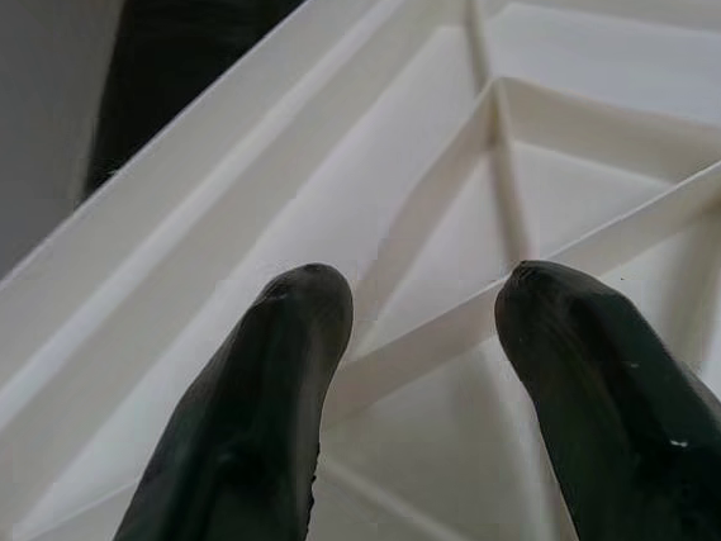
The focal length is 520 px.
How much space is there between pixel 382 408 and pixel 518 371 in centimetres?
4.4

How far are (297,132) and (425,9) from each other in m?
0.089

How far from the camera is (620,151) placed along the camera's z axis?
15.7cm

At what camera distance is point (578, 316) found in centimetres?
7.1

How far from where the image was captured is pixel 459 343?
0.133 meters

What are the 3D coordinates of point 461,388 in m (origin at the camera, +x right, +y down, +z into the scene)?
(0.025, 0.029, 0.126)

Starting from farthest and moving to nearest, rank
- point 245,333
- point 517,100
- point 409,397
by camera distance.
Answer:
point 517,100, point 409,397, point 245,333

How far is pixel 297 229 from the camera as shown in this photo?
17.3cm

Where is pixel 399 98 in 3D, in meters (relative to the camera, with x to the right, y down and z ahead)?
(0.016, -0.067, 0.199)

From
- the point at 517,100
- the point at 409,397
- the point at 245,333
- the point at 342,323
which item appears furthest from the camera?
the point at 517,100

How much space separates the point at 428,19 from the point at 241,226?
0.125 metres

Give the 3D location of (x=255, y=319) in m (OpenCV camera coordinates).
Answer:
(-0.015, 0.007, 0.075)

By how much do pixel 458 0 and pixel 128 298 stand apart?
181 millimetres

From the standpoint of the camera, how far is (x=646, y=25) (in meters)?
0.197

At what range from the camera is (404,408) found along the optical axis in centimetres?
12.6

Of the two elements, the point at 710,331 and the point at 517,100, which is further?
the point at 517,100

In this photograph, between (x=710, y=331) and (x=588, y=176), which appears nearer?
(x=710, y=331)

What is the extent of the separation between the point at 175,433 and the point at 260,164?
0.128 m

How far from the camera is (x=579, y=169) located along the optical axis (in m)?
0.160

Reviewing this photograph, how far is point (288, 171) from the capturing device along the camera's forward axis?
180 millimetres

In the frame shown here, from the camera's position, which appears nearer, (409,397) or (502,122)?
(409,397)

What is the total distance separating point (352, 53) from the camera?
201 mm

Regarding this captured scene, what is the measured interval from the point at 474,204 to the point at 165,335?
0.337ft
